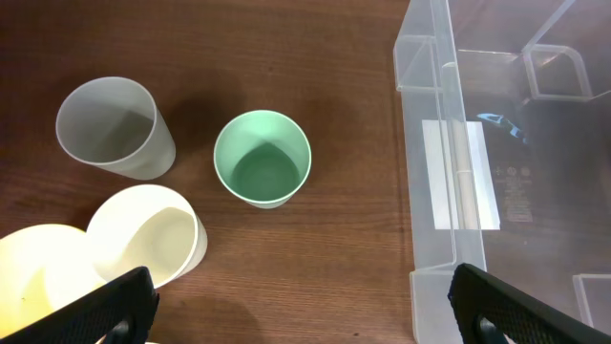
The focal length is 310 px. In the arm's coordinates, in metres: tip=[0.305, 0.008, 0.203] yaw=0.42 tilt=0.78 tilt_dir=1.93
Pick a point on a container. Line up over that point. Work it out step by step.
Container: pixel (503, 60)
Where the gripper would land: (291, 278)
Gap right in the picture: about 0.262 m
Gap up in the picture: about 0.263 m
Picture right, in the arm's axes = (cos(yaw), sin(yaw)) = (cos(0.42), sin(0.42)) = (0.913, 0.408)
Picture up, in the arm's axes = (-sin(yaw), cos(yaw)) = (-0.408, 0.913)
Move = gap right * picture right + gap up * picture up = 0.262 * (0.913, 0.408) + 0.263 * (-0.408, 0.913) = (0.132, 0.347) m
Target = tip + move = (0.305, 0.008) + (0.132, 0.347) = (0.437, 0.355) m
Length of the move = sqrt(0.132^2 + 0.347^2) = 0.371 m
Lined up already (within 0.02 m)? 0.371 >= 0.02, so no
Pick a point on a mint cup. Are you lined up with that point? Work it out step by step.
Mint cup: pixel (262, 147)
Where the gripper would land: (291, 278)
Gap right in the picture: about -0.033 m
Gap up in the picture: about 0.124 m
Picture right, in the arm's axes = (cos(yaw), sin(yaw)) = (cos(0.42), sin(0.42)) = (0.913, 0.408)
Picture up, in the arm's axes = (-sin(yaw), cos(yaw)) = (-0.408, 0.913)
Move = gap right * picture right + gap up * picture up = -0.033 * (0.913, 0.408) + 0.124 * (-0.408, 0.913) = (-0.081, 0.100) m
Target = tip + move = (0.305, 0.008) + (-0.081, 0.100) = (0.224, 0.108) m
Length of the move = sqrt((-0.081)^2 + 0.100^2) = 0.129 m
Lined up (within 0.02 m)? 0.129 >= 0.02, so no
